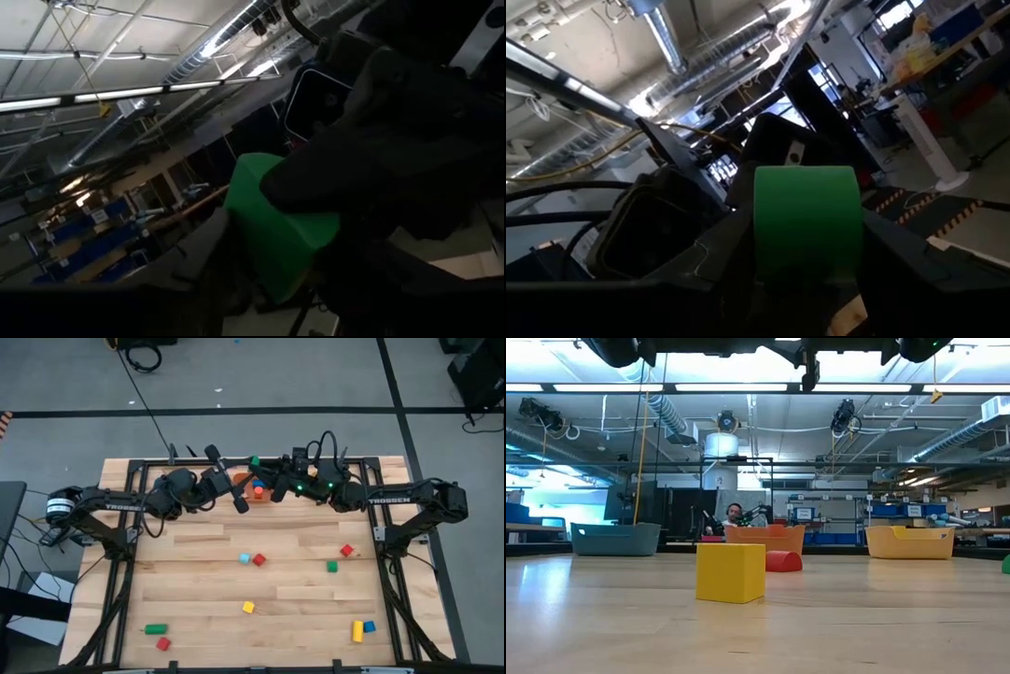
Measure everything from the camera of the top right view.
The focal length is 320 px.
**Does the width of the block near (807, 223) exceed 0.06m? Return JSON.**
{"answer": false}

**Could you estimate how far the block near (807, 223) is from the camera? Give it in m. Round it. Return JSON.**
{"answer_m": 0.09}

